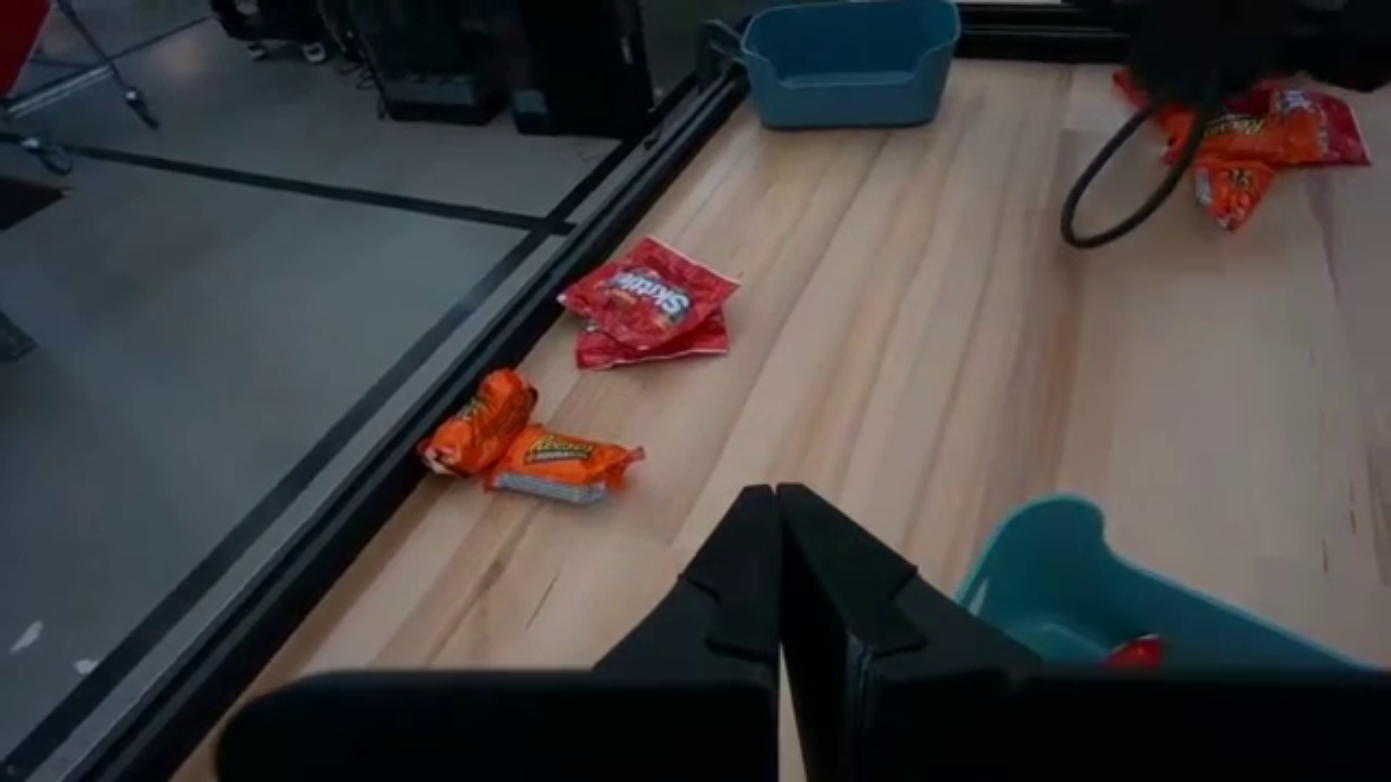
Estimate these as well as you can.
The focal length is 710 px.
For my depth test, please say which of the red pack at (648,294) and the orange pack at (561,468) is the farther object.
The red pack.
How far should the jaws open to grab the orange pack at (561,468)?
0.027 metres.
